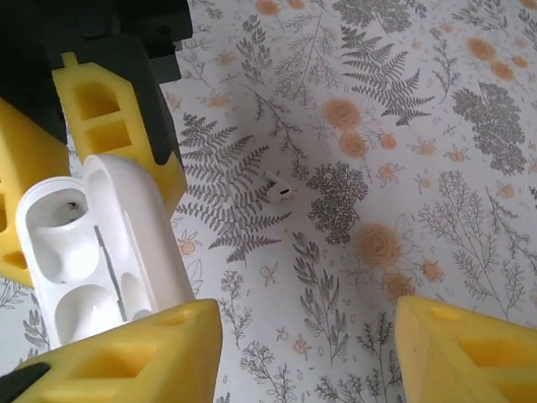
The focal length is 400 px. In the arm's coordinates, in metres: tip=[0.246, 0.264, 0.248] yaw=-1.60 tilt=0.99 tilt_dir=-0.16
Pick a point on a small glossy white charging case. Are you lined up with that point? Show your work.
Small glossy white charging case: pixel (96, 284)
Where the gripper would land if it went straight down: (244, 374)
Error right in the image ≈ -0.054 m
Error up in the image ≈ 0.010 m
Image right, in the arm's axes = (cos(yaw), sin(yaw)) = (cos(-1.60), sin(-1.60)) = (-0.029, -1.000)
Image up, in the arm's axes = (-sin(yaw), cos(yaw)) = (1.000, -0.029)
Move = error right * image right + error up * image up = -0.054 * (-0.029, -1.000) + 0.010 * (1.000, -0.029) = (0.012, 0.054) m
New position = tip + move = (0.246, 0.264) + (0.012, 0.054) = (0.258, 0.318) m
Length of the move = sqrt(0.012^2 + 0.054^2) = 0.055 m
Lined up (within 0.02 m)? 0.055 >= 0.02, so no
